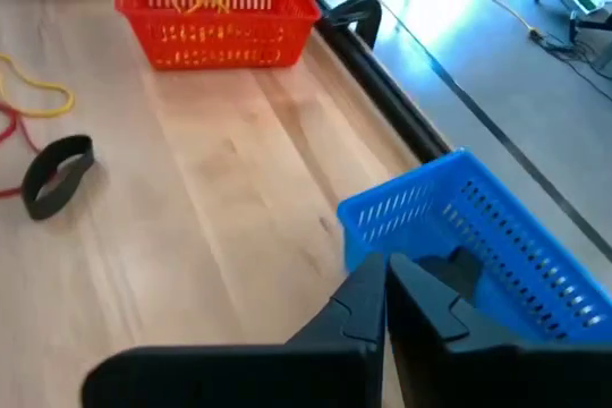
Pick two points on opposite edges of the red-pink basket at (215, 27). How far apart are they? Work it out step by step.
Physical span: about 13.7 cm
Edges: (135, 35), (309, 35)
Apparent span = 309 - 135 = 174 px
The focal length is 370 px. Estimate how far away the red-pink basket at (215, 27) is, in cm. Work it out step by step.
Depth = focal length * physical span / apparent span = 370 * 13.7 / 174 = 29.1 cm
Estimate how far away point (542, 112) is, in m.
2.04
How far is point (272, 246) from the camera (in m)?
0.24
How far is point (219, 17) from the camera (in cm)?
28.4
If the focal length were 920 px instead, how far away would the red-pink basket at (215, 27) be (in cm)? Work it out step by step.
Depth = focal length * physical span / apparent span = 920 * 13.7 / 174 = 72.4 cm
